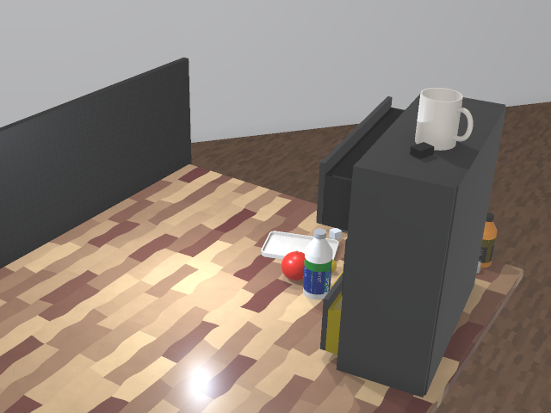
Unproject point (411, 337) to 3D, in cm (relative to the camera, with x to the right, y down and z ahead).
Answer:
(27.6, 26.7, 156.0)

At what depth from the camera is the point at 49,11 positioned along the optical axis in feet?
14.429

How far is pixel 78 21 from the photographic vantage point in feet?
14.690

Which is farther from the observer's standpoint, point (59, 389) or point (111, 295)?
point (111, 295)

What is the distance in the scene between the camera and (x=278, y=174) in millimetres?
4699

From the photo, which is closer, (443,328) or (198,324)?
(443,328)

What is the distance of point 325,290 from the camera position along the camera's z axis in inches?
75.11

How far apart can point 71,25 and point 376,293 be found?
3.466 meters

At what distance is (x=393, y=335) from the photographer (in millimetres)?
1576

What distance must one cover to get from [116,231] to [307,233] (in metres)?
0.544

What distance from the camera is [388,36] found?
5.220m

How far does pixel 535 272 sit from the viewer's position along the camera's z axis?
3.800 meters

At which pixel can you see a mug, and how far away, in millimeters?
(441, 118), 1493 millimeters

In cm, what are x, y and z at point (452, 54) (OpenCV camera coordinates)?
(125.9, -108.1, 546.1)

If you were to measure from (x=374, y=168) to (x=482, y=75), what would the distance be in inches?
176.62

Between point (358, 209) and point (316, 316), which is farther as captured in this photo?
point (316, 316)

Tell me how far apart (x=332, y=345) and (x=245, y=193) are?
2.714 feet

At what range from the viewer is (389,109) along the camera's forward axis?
1844mm

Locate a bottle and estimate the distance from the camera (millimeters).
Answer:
(318, 267), 1869 millimeters
